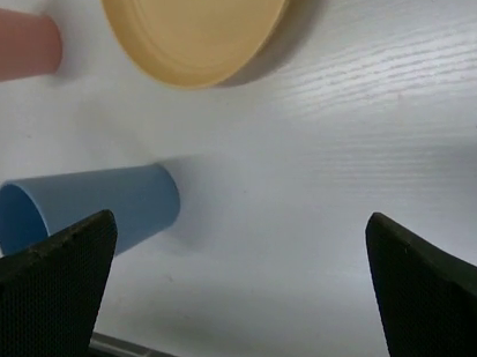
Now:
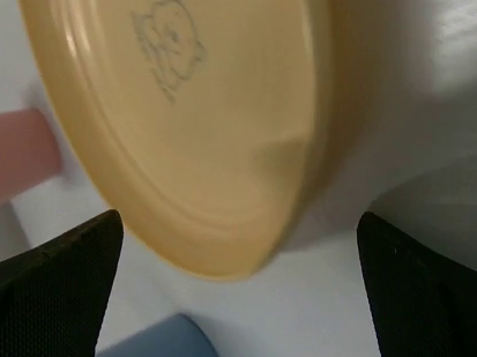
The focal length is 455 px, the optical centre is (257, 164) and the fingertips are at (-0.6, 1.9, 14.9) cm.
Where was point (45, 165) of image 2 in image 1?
[49, 59]
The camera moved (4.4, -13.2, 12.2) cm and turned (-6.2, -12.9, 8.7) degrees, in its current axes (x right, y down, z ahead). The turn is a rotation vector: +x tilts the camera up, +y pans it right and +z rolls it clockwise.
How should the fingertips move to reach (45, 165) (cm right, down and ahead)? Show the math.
Match in image 1: (49, 59)
Lens distortion: small
With the camera's turn undone = (49, 59) rotated by (6.2, 12.9, -8.7) degrees = (143, 40)
Shift in y = 40 − 165 = -125 px
Pixels from centre = 40 − 164 = -124 px
Depth = (focal length × move down − pixels from centre × move ahead) / shift = (455 × (-13.2) − (-124) × 12.2) / (-125) = (-6006 − (-1512.8)) / (-125) = -4493.2 / (-125) = 35.9 cm
Right of the camera = (x − centre x) × depth / focal length = (45 − 257) × 35.9 / 455 = -16.7 cm
Down from the camera = (y − centre y) × depth / focal length = (165 − 164) × 35.9 / 455 = 0.1 cm
Offset = (right, down, depth) − fingertips = (-16.7, 0.1, 35.9) − (-0.6, 1.9, 14.9) = (-16.1, -1.8, 21.0) cm
Between the fingers? no
